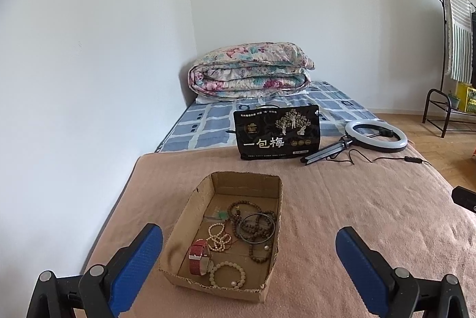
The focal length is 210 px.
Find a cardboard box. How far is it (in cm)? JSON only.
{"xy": [211, 198], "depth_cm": 48.0}
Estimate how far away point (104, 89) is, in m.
0.47
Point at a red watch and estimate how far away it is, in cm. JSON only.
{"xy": [199, 252], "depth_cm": 29.6}
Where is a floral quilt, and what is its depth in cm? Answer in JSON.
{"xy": [262, 69], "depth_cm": 111.9}
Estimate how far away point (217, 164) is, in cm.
60.9
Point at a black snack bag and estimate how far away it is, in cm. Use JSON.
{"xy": [268, 132], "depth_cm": 57.3}
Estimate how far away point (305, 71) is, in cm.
111.9
